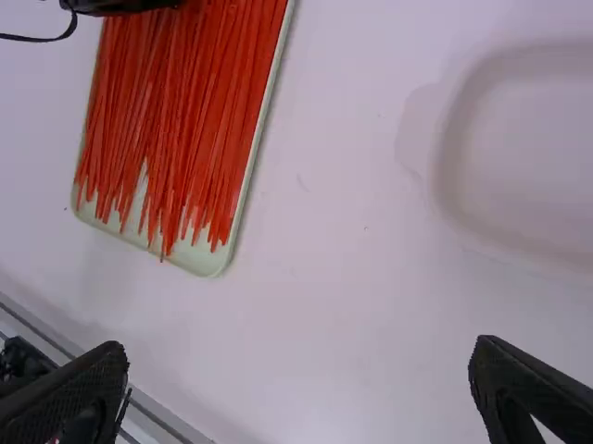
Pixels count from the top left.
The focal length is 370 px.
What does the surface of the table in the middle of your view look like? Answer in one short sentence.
It is plain and pale, with a few faint small marks.
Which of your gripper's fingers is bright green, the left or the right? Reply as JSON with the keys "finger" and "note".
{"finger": null, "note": "Neither finger is bright green; both are black."}
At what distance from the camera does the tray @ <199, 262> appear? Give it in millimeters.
387
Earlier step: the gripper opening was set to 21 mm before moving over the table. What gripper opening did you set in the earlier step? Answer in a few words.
It was 21 mm.
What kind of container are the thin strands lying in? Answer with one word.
Tray
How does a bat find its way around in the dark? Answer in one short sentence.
Many bats make high-pitched calls and listen for the echoes.
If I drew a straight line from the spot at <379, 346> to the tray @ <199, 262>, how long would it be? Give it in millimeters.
201
